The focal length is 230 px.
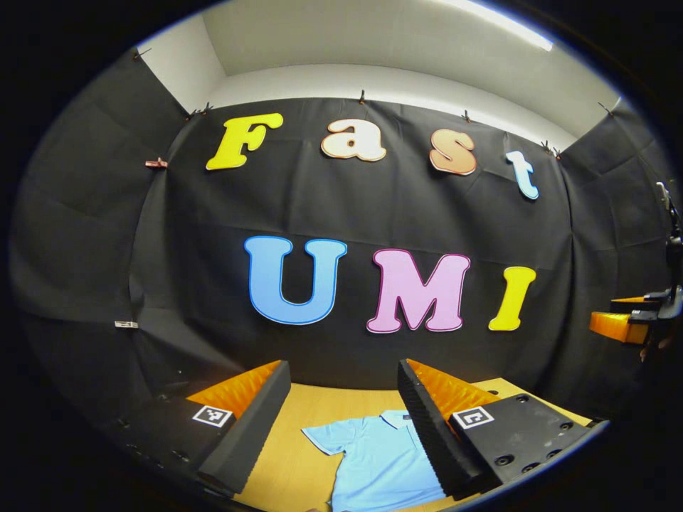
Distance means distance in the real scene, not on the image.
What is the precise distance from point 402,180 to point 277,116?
59.8 centimetres

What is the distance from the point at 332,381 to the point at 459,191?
3.137ft

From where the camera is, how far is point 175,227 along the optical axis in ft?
2.29

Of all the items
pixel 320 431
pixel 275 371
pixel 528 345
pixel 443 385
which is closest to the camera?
pixel 443 385

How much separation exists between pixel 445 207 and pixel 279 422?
38.70 inches

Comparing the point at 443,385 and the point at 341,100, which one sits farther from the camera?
the point at 341,100

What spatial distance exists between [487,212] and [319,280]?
699 mm

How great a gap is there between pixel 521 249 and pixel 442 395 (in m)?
0.95

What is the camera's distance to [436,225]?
2.417ft

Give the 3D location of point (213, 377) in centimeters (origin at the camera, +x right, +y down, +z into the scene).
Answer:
(-51.1, 54.0, 67.0)

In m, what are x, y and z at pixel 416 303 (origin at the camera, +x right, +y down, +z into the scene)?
(0.249, 0.178, 0.712)

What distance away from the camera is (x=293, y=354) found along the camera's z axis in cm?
72.8

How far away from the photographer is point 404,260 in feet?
2.37

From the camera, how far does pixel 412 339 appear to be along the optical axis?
71.5 cm

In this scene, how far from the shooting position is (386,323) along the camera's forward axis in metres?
0.71

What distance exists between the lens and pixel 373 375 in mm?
737

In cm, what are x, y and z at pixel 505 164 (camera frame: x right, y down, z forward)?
(75.6, -49.0, 77.3)

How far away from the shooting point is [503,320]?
71.2 centimetres

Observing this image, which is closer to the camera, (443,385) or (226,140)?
(443,385)

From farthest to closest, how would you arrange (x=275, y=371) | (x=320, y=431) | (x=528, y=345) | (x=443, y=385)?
(x=528, y=345) → (x=320, y=431) → (x=275, y=371) → (x=443, y=385)

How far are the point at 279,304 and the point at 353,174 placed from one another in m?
0.55

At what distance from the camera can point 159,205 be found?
2.282 feet

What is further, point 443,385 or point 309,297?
point 309,297
